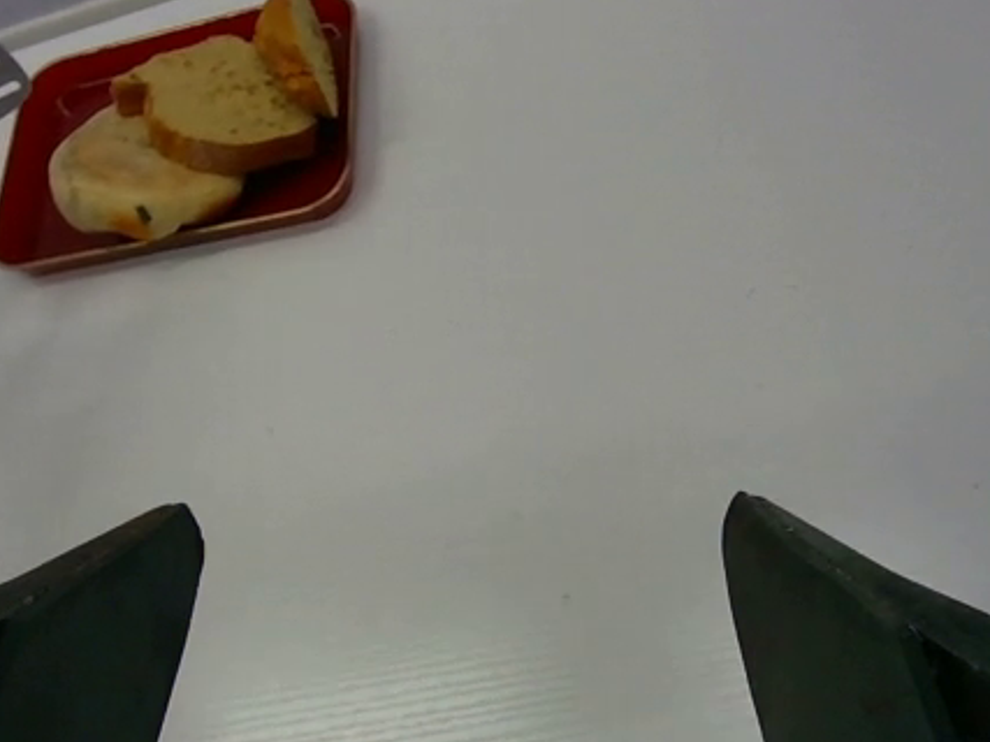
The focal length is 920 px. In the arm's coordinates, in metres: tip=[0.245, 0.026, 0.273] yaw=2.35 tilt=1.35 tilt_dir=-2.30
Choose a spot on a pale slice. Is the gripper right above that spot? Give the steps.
Pale slice: at (112, 186)
Where the gripper would land: (647, 724)
Offset right in the picture ≈ -0.253 m
Offset up in the picture ≈ 0.275 m
Picture right, in the arm's axes = (cos(yaw), sin(yaw)) = (cos(2.35), sin(2.35)) = (-0.703, 0.711)
Picture up, in the arm's axes = (-sin(yaw), cos(yaw)) = (-0.711, -0.703)
Move = offset right · picture right + offset up · picture up = -0.253 · (-0.703, 0.711) + 0.275 · (-0.711, -0.703) = (-0.018, -0.373) m
Goal = tip + move = (0.245, 0.026) + (-0.018, -0.373) = (0.227, -0.347) m
Distance to move = √((-0.018)² + (-0.373)²) = 0.373 m
Lined up (within 0.02 m)? 0.373 ≥ 0.02, so no
